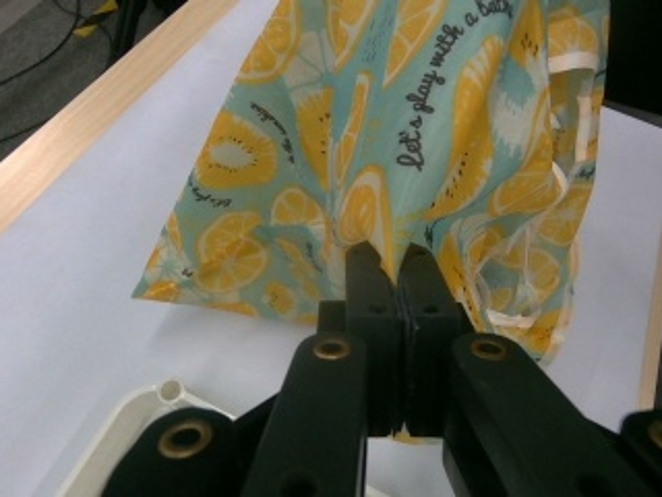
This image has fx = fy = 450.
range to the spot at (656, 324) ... 14.4 inches
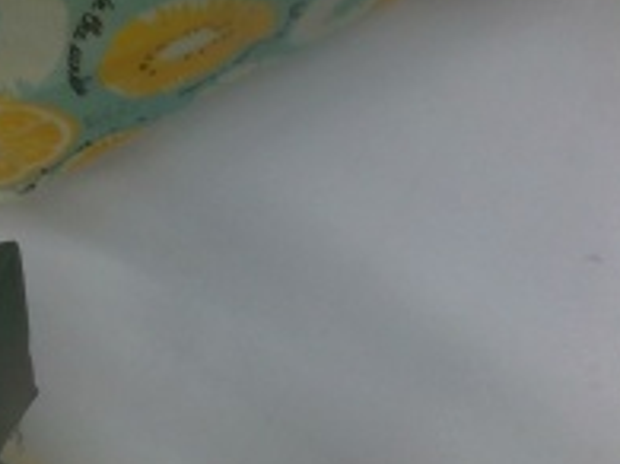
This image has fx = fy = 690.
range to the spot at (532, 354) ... 10.9 inches
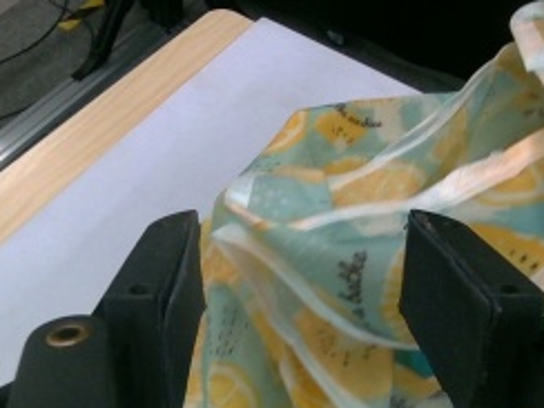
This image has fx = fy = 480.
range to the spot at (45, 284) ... 14.1 inches
